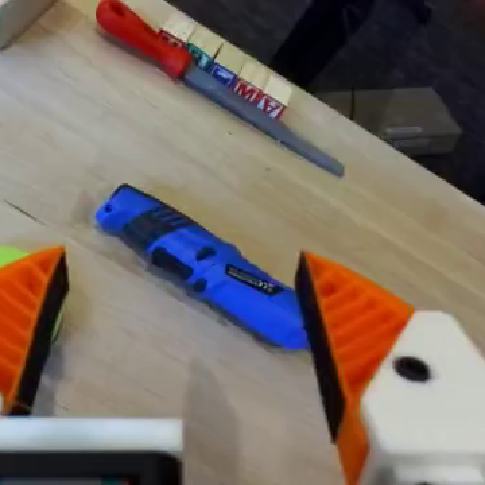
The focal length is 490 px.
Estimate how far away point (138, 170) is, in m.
0.448
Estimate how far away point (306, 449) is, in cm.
39.2
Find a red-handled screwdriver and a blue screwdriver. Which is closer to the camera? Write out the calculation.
Red-handled screwdriver: pixel (154, 39), depth: about 49.0 cm
Blue screwdriver: pixel (198, 263), depth: about 38.4 cm
Depths: 38.4 < 49.0
Closer to the camera: blue screwdriver
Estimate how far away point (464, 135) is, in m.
2.237
